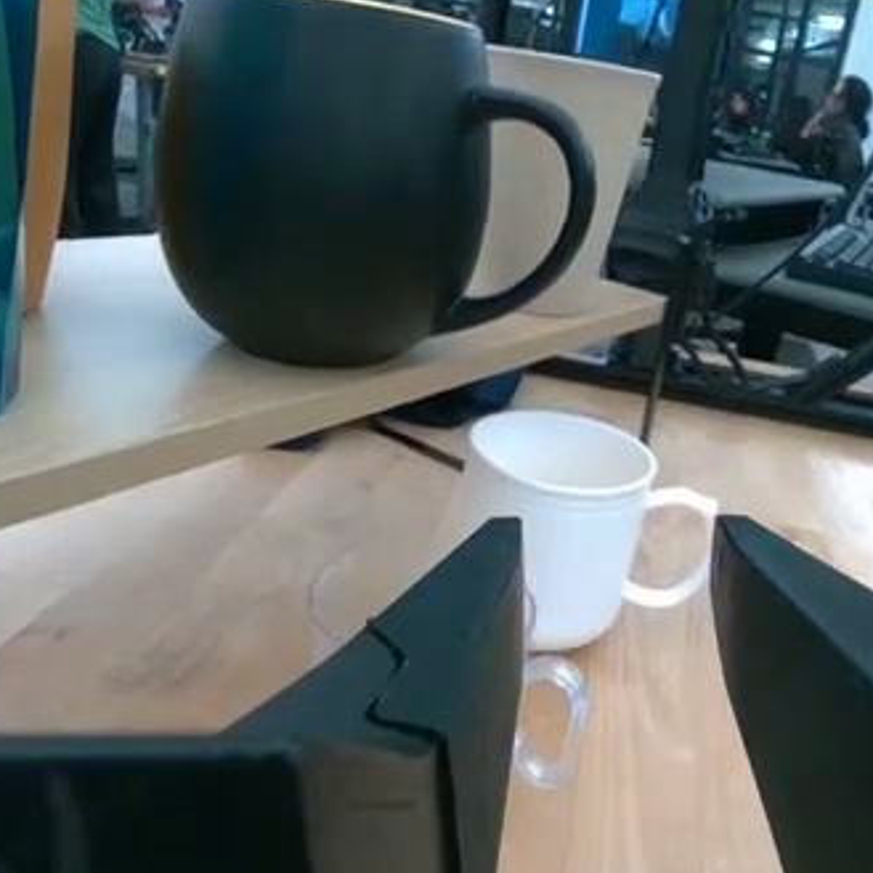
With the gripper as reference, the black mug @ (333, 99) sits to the left.
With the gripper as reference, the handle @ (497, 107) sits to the left.
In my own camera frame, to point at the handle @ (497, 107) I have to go up.
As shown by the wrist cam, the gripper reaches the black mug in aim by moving up.
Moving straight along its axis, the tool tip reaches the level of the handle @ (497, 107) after seventeen centimetres.
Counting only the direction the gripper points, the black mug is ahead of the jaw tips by fourteen centimetres.
